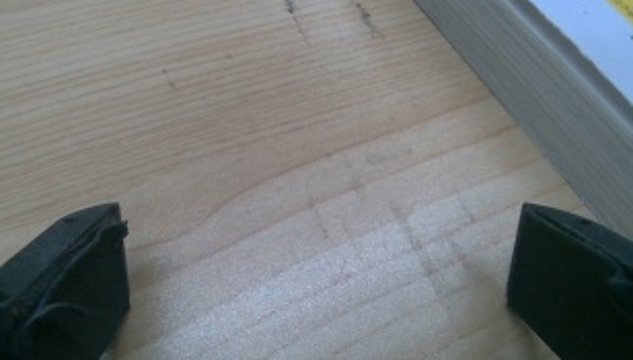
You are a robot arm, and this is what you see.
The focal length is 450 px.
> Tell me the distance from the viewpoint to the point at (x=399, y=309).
It's about 10.2 centimetres away.
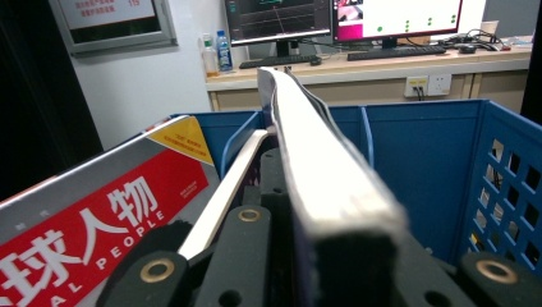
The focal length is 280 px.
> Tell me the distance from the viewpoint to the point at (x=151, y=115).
It's about 152.4 centimetres away.
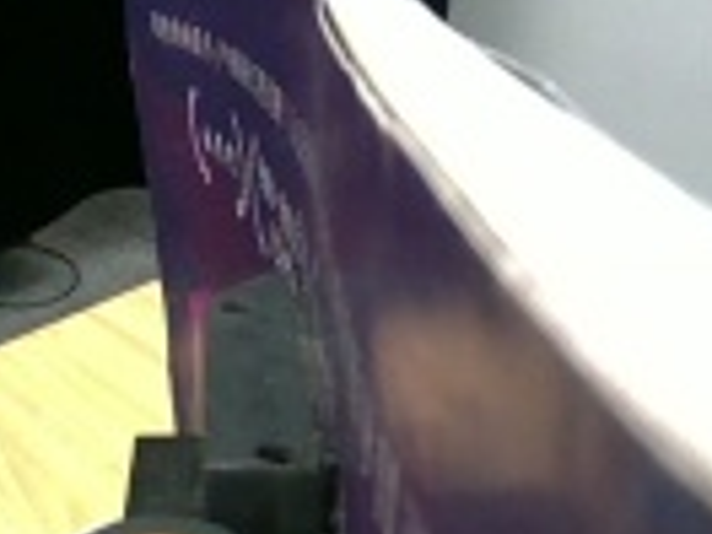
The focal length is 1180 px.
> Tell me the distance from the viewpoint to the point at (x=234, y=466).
It's about 8.7 centimetres away.
